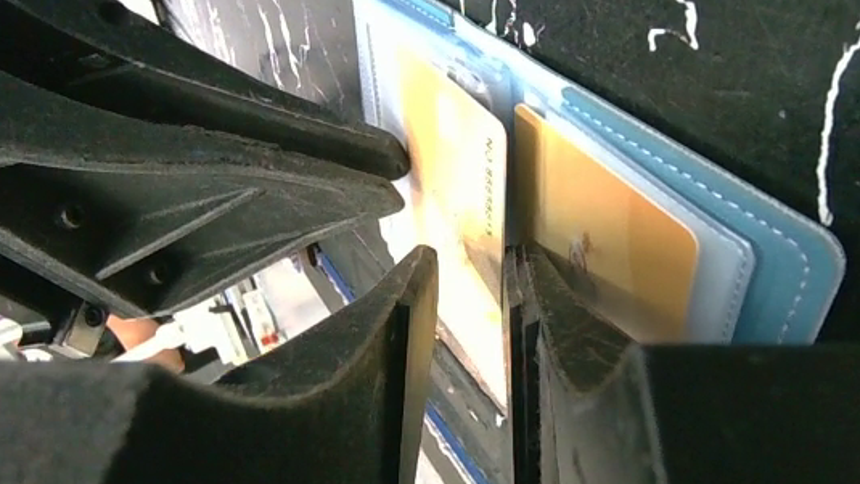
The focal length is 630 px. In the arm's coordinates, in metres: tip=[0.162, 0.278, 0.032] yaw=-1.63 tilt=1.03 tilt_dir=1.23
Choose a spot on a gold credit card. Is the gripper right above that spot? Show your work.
Gold credit card: at (626, 256)
Spot straight below the gripper: (483, 248)
Offset right in the image ≈ 0.039 m
Offset up in the image ≈ 0.024 m
Image right, in the arm's axes = (cos(yaw), sin(yaw)) = (cos(-1.63), sin(-1.63)) = (-0.059, -0.998)
Image up, in the arm's axes = (-sin(yaw), cos(yaw)) = (0.998, -0.059)
Move = offset right × image right + offset up × image up = 0.039 × (-0.059, -0.998) + 0.024 × (0.998, -0.059) = (0.022, -0.040) m
Target = tip + move = (0.162, 0.278) + (0.022, -0.040) = (0.184, 0.238) m
Length of the move = √(0.022² + (-0.040)²) = 0.046 m
Lined up (within 0.02 m)? 0.046 ≥ 0.02, so no
